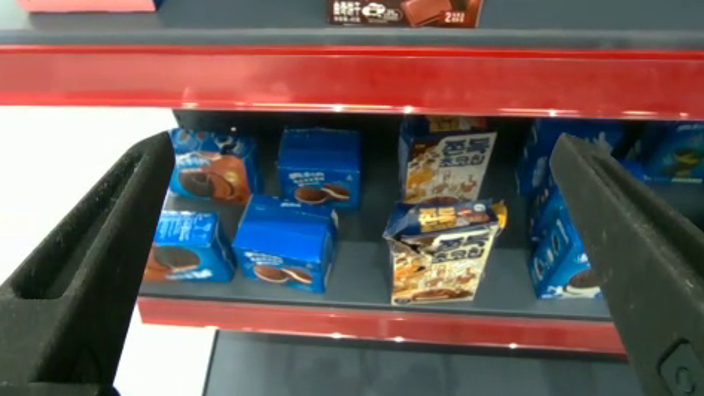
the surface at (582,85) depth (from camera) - 9.4 inches
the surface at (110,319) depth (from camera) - 3.5 inches
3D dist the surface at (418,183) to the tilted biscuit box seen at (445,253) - 5.0 inches
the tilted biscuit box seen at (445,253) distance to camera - 20.3 inches
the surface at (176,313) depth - 23.9 inches
